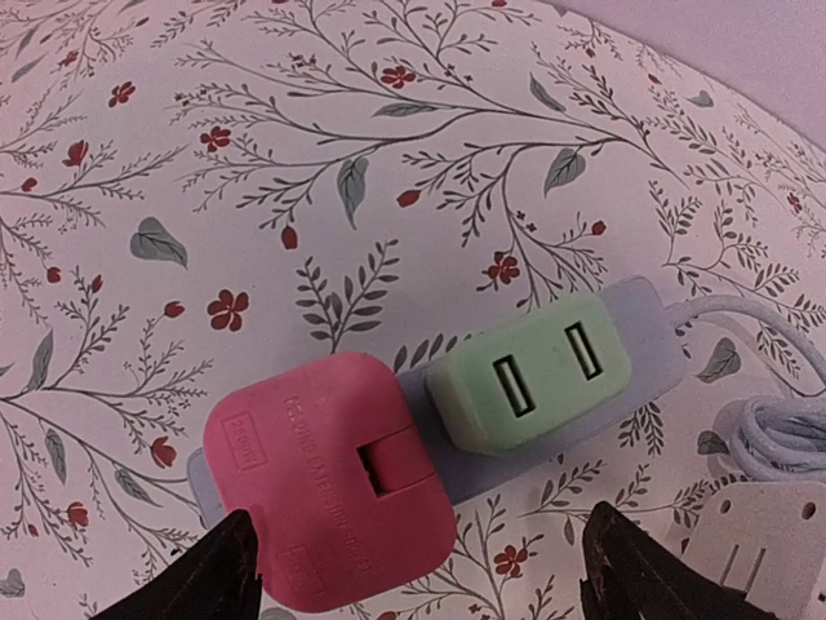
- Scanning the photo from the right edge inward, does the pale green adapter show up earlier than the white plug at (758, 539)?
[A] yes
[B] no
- [B]
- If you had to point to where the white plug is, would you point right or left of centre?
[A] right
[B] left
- [A]
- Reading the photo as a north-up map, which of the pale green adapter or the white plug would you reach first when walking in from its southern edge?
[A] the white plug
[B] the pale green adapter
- [A]
